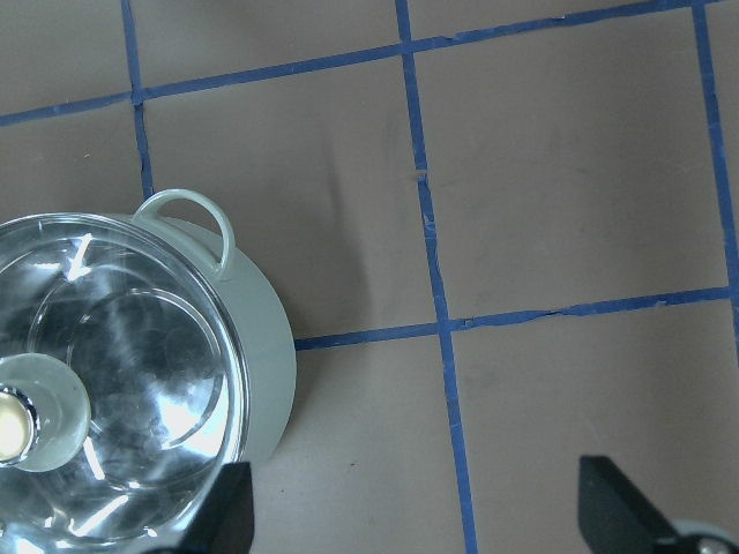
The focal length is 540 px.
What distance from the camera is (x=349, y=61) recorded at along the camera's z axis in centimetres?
45.8

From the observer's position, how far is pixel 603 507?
12.9 centimetres

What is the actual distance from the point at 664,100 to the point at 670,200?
0.264ft

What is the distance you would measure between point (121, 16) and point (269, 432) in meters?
0.386

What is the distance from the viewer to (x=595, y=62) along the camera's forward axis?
17.24 inches

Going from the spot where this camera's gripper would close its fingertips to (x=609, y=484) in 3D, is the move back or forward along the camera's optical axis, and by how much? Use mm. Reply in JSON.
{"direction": "back", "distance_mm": 33}

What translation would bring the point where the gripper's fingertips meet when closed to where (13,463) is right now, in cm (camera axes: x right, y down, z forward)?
(-20.4, 4.3, 12.6)

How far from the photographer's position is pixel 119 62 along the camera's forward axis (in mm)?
478

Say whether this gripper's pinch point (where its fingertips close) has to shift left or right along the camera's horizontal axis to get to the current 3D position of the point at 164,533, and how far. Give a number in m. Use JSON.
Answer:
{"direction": "left", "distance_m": 0.155}

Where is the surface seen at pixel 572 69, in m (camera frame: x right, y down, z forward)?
(0.164, -0.170, 0.440)

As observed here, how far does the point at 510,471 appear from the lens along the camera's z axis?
452 millimetres

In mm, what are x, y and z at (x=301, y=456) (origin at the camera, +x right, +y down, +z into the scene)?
(-61, 157, 469)

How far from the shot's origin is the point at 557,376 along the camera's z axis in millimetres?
446

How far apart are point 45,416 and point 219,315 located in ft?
0.359

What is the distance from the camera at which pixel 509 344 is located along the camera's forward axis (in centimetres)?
45.0

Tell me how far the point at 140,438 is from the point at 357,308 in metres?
0.207

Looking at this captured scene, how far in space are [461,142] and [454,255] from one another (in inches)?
3.74

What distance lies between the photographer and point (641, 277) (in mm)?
438

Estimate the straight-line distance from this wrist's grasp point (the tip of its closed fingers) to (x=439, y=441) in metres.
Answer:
0.312

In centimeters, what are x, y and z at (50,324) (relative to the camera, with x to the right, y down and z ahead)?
(-26.0, 3.9, 43.3)

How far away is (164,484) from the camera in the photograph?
41.1 centimetres

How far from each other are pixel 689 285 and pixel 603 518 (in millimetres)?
369
